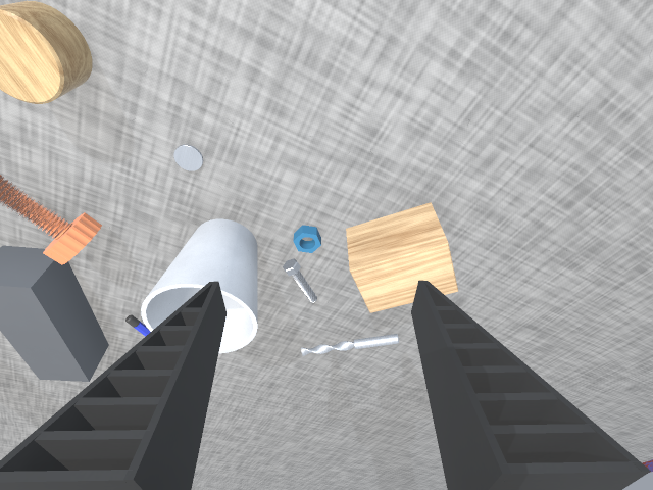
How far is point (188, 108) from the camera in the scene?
0.214 meters

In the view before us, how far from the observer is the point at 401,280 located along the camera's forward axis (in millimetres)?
244

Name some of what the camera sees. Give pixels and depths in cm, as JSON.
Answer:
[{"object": "cylinder", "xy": [40, 53], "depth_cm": 16.6}, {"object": "nut", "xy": [307, 244], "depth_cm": 28.0}, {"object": "coin", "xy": [188, 157], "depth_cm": 23.3}, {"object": "block", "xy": [399, 257], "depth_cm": 23.1}, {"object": "cup", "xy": [204, 263], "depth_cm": 21.9}, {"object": "bolt", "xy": [294, 271], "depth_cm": 28.8}]

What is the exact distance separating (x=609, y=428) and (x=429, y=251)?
1.784 feet

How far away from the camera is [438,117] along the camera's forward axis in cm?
21.9

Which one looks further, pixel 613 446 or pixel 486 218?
pixel 486 218

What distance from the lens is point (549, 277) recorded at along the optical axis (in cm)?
31.3

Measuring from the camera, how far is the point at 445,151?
0.234 metres

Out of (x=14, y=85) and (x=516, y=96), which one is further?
(x=516, y=96)

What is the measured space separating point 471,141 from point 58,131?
0.875 feet

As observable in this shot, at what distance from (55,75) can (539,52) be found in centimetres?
25.6

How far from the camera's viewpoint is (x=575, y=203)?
26.2 centimetres

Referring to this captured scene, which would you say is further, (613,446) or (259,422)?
(259,422)

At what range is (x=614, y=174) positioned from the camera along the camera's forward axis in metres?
0.246

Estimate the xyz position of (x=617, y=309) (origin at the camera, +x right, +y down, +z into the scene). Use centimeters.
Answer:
(28.8, 6.4, 34.4)

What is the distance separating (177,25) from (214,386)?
1.275 feet

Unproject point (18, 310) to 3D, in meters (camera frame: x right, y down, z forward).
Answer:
(-0.240, 0.051, 0.272)

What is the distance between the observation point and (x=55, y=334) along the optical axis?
0.957 ft
